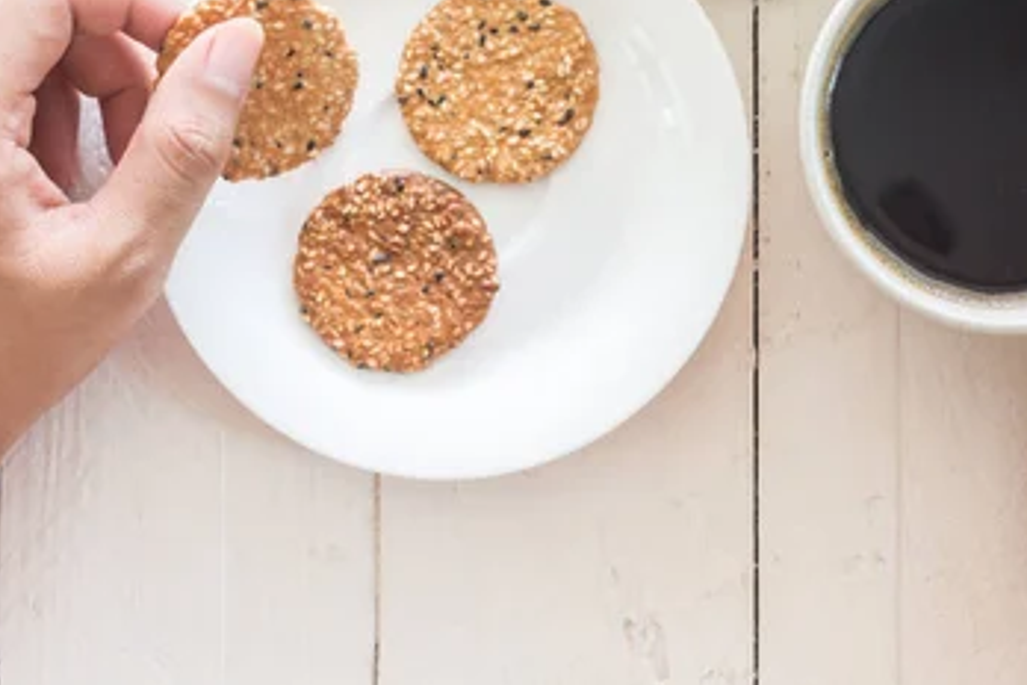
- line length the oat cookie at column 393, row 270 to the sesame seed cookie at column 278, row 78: 0.062 m
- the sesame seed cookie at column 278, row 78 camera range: 0.701 m
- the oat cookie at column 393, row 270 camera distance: 0.722 m
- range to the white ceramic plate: 0.732 m
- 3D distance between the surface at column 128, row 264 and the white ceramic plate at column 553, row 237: 0.114 m
